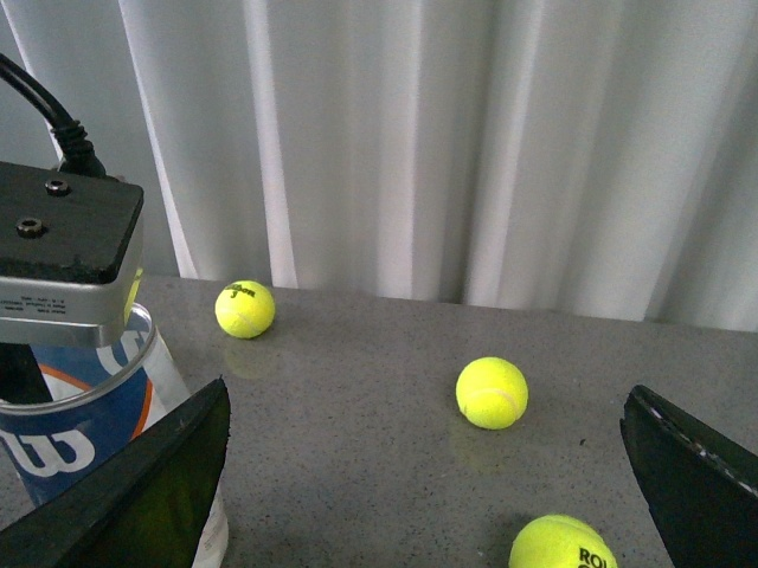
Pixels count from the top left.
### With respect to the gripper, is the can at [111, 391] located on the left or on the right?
Left

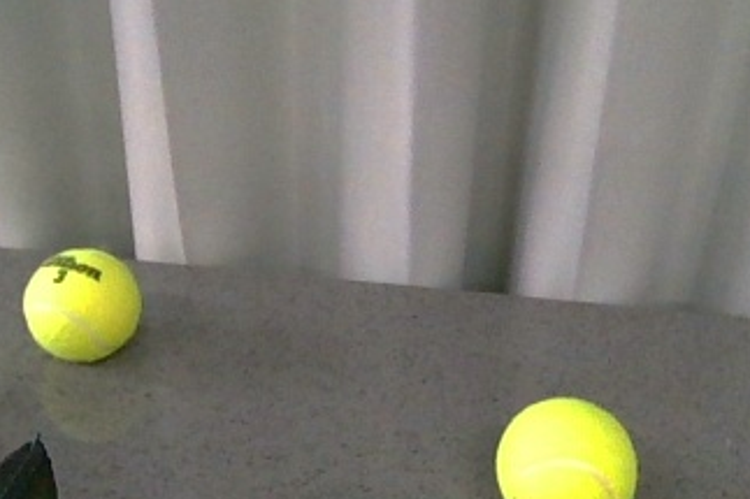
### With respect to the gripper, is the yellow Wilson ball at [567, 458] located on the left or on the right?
Right

